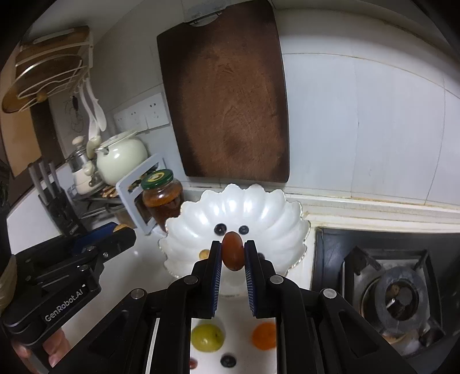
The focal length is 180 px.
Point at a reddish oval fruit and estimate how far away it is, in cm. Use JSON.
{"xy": [233, 251], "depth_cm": 11.6}
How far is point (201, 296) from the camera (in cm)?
7.2
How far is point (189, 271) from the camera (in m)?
0.293
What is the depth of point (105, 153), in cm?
36.0
